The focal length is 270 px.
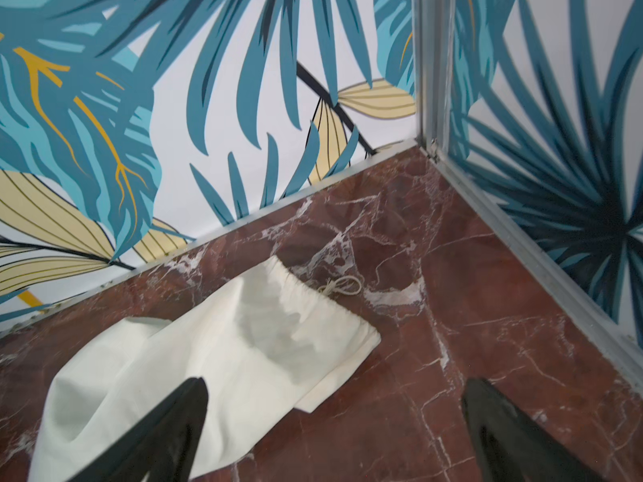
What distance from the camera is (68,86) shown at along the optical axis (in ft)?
0.949

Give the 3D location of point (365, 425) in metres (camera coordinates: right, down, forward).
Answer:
(0.039, 0.150, 0.237)

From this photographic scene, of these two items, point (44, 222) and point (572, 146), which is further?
point (44, 222)

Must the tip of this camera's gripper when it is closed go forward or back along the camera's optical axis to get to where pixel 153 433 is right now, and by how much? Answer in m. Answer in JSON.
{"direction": "back", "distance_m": 0.023}

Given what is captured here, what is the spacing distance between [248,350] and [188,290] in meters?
0.206

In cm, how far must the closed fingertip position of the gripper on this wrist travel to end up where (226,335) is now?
16.7

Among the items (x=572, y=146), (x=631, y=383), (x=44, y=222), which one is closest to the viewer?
(x=631, y=383)

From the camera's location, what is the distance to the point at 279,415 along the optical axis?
0.208 metres

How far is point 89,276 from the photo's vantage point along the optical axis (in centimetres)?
45.7

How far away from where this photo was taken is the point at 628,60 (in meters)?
0.167

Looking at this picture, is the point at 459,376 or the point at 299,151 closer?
the point at 459,376

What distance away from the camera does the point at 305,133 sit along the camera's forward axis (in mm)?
391

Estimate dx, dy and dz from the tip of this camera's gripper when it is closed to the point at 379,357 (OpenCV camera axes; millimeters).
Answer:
(52, 56, 167)

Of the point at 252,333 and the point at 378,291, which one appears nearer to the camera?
the point at 252,333

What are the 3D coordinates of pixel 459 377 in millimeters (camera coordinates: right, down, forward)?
(121, 111, 233)

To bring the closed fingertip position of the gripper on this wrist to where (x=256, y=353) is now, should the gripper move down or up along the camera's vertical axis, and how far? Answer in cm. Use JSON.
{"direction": "down", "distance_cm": 3.4}

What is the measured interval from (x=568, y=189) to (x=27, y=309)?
76.4 cm

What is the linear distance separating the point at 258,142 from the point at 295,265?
0.170m

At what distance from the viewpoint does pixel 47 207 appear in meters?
0.365

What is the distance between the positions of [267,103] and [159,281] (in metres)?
0.283

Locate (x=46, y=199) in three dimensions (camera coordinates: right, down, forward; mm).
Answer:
(-348, -49, 358)

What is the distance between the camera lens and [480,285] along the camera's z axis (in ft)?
0.879

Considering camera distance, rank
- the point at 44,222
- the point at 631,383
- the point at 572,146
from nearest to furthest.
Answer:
the point at 631,383
the point at 572,146
the point at 44,222

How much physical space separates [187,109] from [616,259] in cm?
46.4

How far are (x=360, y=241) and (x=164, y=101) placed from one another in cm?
27.6

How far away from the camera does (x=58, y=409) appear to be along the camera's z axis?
22.1 centimetres

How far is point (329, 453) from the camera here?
0.235m
